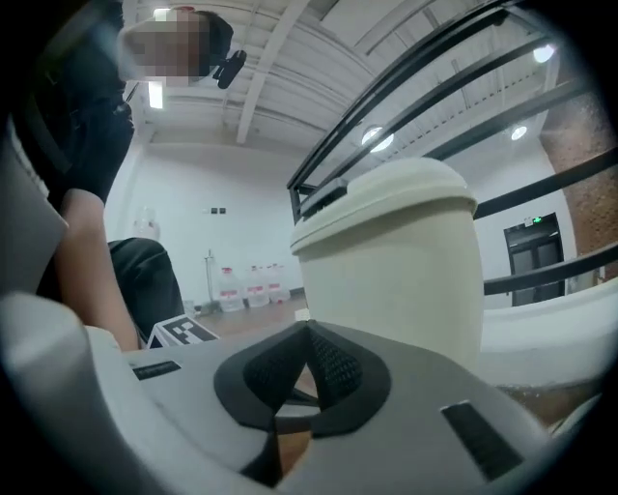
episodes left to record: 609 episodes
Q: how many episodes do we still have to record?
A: There are 609 episodes left to record.
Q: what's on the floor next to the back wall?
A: clear plastic bottles with red labels
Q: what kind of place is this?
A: It's an indoor room with white walls and a high white ceiling.
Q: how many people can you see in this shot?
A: There's one person in view.
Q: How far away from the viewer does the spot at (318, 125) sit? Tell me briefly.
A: Depth: 2.72 meters.
